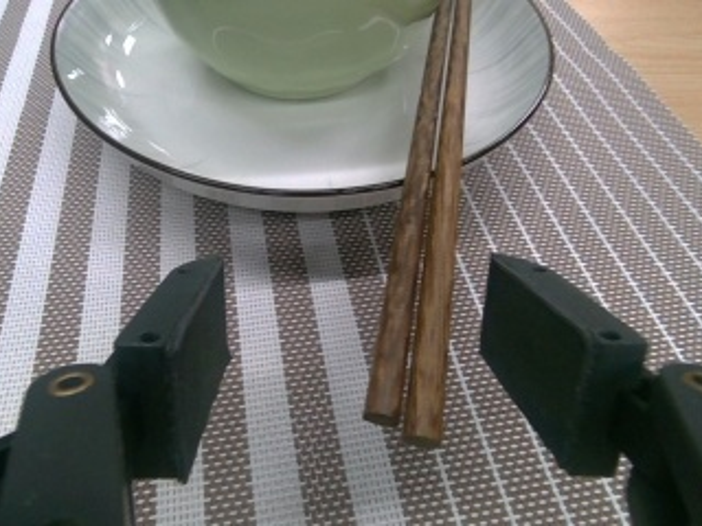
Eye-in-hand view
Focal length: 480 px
The distance from the camera to the point at 194,342 comes out to 7.4 centimeters.
The point at 354,147 lies at roughly 17.2 centimeters from the camera.
The direct distance between the point at 42,329 and the point at 18,312 works out to 1.1 centimeters.
From where the picture was taken, the point at 18,312 is about 13.1 centimeters away.
The segment joining the point at 299,421 and the point at 442,454 has a length of 3.6 centimeters.
From the viewpoint of this photo, the point at 442,454 is 12.1 centimeters away.
From the viewpoint of this photo, the point at 354,399 is 12.6 centimeters away.
The estimated distance from the point at 354,147 to the point at 354,399 is 9.0 centimeters.
